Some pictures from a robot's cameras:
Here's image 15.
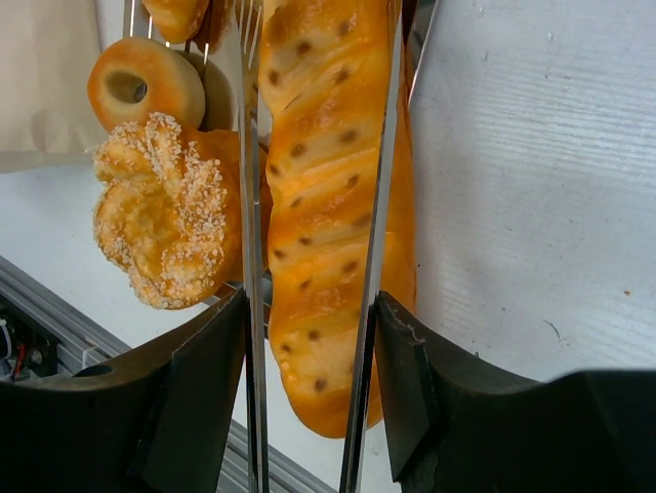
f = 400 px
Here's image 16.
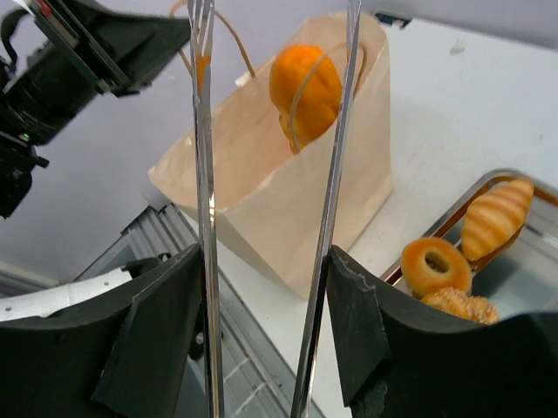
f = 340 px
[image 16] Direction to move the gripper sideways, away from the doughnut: left.
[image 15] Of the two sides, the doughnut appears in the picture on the left.
